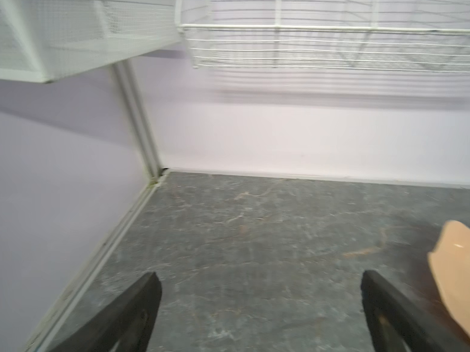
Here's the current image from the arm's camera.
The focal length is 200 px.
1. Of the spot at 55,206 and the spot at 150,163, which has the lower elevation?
The spot at 150,163
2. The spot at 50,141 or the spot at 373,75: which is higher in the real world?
The spot at 373,75
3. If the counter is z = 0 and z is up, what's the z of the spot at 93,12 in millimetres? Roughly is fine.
320 mm
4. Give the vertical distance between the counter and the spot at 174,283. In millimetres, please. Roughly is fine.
0 mm
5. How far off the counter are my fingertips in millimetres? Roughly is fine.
222 mm
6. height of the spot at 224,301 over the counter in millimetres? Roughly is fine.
0 mm
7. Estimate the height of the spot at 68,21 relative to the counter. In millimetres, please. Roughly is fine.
315 mm
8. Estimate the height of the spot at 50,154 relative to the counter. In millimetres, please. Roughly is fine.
154 mm
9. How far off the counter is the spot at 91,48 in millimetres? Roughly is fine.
295 mm
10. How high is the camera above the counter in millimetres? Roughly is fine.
318 mm
